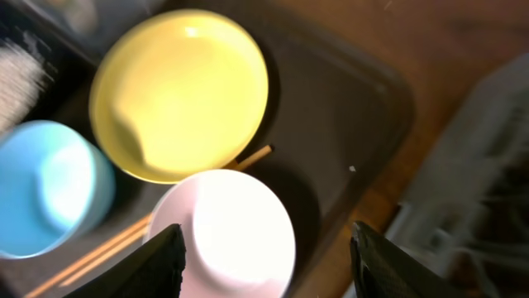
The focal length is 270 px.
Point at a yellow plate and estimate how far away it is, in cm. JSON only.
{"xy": [178, 94], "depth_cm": 28.3}
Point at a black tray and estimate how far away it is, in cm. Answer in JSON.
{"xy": [339, 116], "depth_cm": 26.0}
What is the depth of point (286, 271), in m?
0.194
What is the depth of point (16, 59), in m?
0.316
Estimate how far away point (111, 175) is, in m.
0.266
